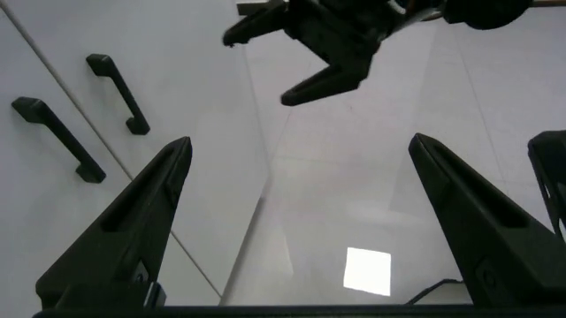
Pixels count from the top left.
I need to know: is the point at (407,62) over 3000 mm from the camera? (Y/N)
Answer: N.
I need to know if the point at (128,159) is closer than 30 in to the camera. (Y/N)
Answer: Y.
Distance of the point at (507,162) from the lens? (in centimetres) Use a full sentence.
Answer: The range from the camera to the point at (507,162) is 92.0 cm.
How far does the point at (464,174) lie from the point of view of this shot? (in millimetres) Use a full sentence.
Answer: Seen from the camera, the point at (464,174) lies at a depth of 103 mm.
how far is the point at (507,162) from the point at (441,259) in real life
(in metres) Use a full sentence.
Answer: Going straight from the point at (441,259) to the point at (507,162) covers 0.428 m.
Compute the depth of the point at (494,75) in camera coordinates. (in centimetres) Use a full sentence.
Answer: Along the camera's viewing axis, the point at (494,75) is 121.2 cm out.
